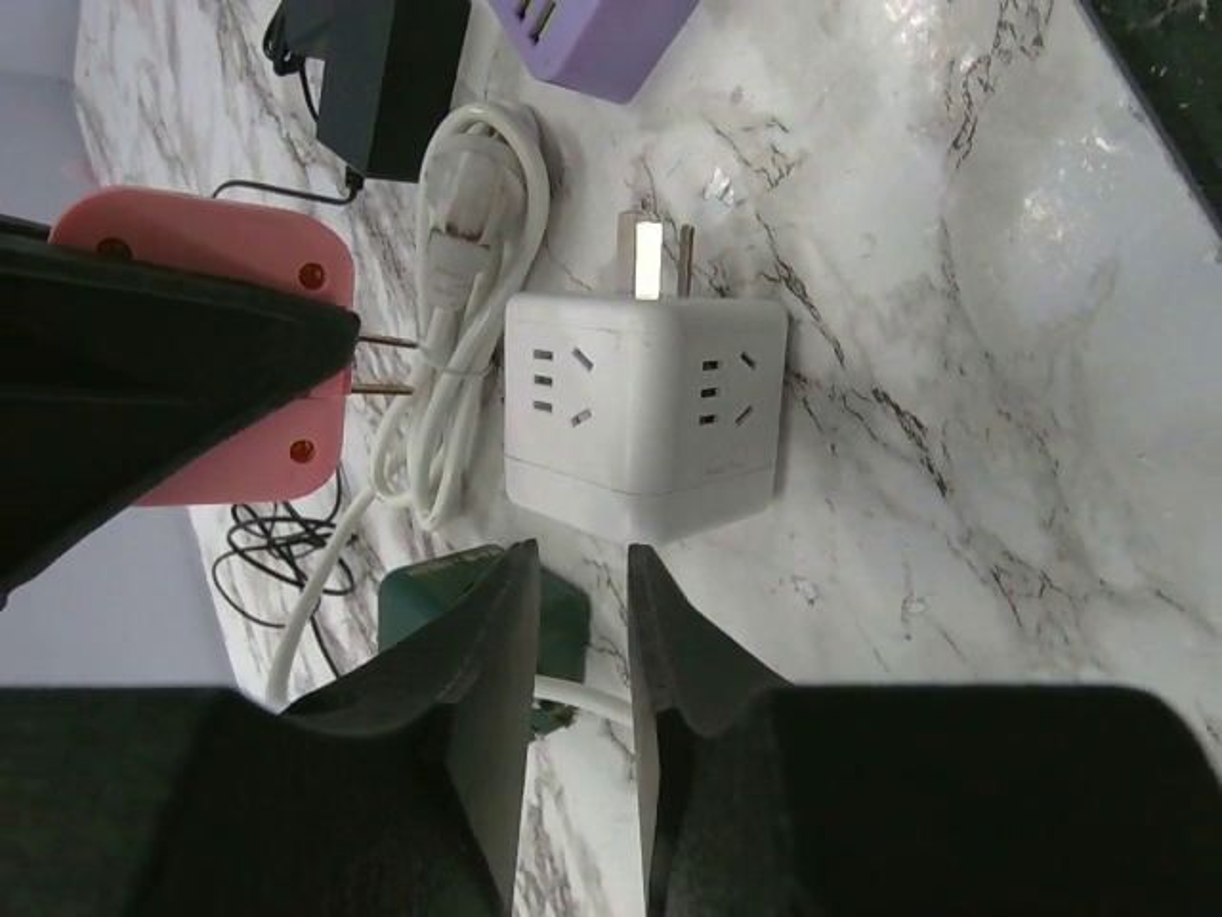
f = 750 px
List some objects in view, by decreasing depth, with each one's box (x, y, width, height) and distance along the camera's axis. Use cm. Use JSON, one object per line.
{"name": "black cable", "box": [210, 476, 147, 202], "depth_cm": 49.1}
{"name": "black cable", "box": [263, 6, 43, 70], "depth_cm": 36.8}
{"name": "black power adapter", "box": [265, 0, 205, 181], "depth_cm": 27.1}
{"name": "purple cube power strip", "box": [491, 0, 208, 103], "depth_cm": 20.4}
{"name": "white cube power strip", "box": [504, 214, 283, 330], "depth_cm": 16.5}

